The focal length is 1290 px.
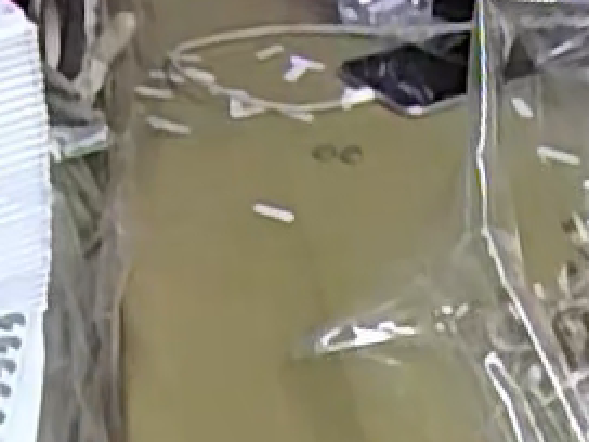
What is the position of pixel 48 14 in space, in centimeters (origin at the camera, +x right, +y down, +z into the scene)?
(-16.2, -13.6, 83.7)

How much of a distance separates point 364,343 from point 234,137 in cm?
20.7

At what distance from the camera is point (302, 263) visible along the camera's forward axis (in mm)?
634

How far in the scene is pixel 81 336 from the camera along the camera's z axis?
2.003 ft

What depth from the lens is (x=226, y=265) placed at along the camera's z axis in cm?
63.1

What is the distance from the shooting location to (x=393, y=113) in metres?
0.779

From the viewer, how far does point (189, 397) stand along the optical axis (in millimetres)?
561

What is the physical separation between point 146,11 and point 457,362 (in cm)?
41.5

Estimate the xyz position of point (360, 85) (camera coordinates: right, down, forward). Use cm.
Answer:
(4.0, -8.2, 79.0)

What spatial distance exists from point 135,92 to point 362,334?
0.910 feet

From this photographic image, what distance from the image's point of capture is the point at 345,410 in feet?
1.805

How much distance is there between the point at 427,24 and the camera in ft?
2.793

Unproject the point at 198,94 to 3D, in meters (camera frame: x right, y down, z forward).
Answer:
(-0.058, -0.077, 0.778)

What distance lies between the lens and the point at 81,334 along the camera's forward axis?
0.611 metres

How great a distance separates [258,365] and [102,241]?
0.127 m

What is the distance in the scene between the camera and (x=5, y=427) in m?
0.503

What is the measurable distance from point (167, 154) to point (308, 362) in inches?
7.50

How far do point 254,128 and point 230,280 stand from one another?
6.08 inches

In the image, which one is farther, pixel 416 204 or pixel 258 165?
pixel 258 165
